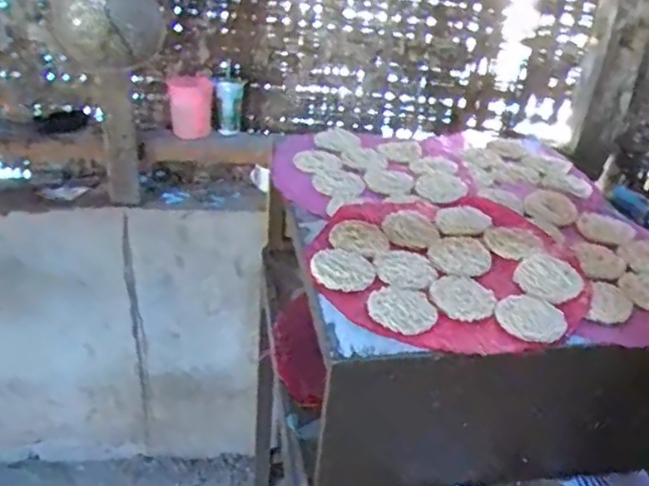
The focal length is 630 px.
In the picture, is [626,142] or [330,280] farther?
[626,142]

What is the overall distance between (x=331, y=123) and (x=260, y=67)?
195mm

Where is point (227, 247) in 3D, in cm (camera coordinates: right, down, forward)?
(-21.4, 1.0, 139.1)

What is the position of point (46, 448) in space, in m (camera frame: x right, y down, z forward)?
(-0.700, 0.516, 1.589)

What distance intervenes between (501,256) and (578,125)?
2.289ft

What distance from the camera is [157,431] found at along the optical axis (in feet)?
5.43

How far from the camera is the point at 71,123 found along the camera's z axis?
1.26 metres

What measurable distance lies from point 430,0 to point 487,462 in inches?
36.50

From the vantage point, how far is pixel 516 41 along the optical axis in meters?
1.36

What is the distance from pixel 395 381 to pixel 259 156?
784 millimetres

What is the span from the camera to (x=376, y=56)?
4.436 ft

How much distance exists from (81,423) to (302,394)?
0.85 meters

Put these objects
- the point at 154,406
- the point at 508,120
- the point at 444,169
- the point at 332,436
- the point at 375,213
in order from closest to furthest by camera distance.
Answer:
the point at 332,436
the point at 375,213
the point at 444,169
the point at 508,120
the point at 154,406

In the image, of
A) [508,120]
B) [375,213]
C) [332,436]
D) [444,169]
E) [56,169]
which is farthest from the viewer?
[508,120]

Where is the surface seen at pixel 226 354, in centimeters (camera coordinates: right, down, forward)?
(-24.3, 27.6, 156.7)

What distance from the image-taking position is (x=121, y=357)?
61.57 inches

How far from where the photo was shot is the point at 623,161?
54.77 inches

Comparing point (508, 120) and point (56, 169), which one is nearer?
point (56, 169)

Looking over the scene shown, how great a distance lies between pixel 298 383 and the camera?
100.8cm

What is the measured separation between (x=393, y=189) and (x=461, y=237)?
0.495 feet

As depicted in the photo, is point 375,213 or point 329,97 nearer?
point 375,213

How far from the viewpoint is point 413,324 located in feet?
2.37

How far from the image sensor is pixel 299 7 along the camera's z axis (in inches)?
49.95
